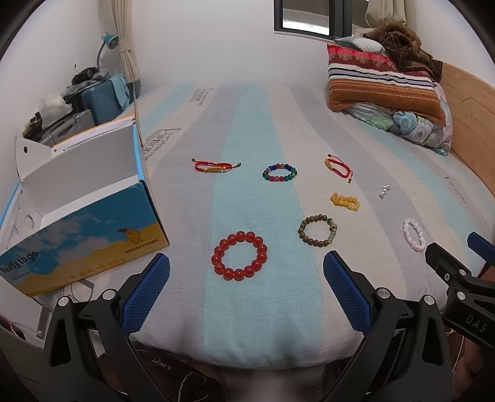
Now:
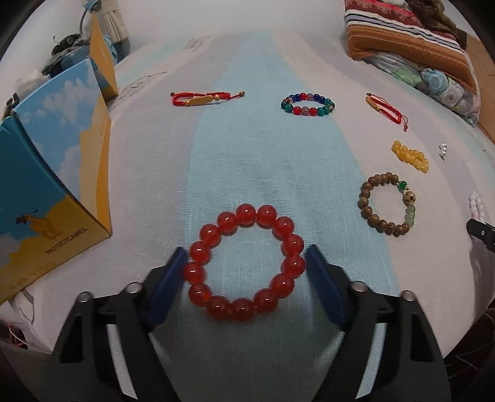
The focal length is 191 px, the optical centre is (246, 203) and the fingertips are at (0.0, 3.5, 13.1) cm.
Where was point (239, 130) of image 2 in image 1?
[238, 192]
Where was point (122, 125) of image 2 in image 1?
[160, 178]
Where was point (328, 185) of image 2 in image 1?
[282, 222]
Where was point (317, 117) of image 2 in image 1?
[284, 182]
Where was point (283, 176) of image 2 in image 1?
[259, 218]
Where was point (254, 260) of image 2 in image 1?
[244, 255]
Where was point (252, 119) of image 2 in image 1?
[245, 184]
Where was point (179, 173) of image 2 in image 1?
[207, 214]
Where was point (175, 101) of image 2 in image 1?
[196, 167]
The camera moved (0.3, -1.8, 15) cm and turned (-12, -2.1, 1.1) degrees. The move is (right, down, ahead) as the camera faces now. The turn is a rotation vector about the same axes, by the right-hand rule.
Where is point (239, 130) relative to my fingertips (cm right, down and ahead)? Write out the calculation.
In image 1: (238, 192)
Lens distortion: too large to triangulate
Depth ≈ 17.8 cm
Right of the camera ≈ -0.6 cm
Down from the camera ≈ -7.2 cm
From the fingertips = (right, down, depth) - fingertips = (-0.6, -7.2, 17.8) - (0.0, 3.5, 13.1) = (-0.6, -10.7, 4.7) cm
Between the fingers? no
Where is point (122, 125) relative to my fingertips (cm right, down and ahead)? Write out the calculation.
In image 1: (160, 178)
Lens distortion: too large to triangulate
Depth ≈ 21.2 cm
Right of the camera ≈ -17.6 cm
Down from the camera ≈ -11.1 cm
From the fingertips = (right, down, depth) - fingertips = (-17.6, -11.1, 21.2) - (0.0, 3.5, 13.1) = (-17.6, -14.6, 8.1) cm
Between the fingers? no
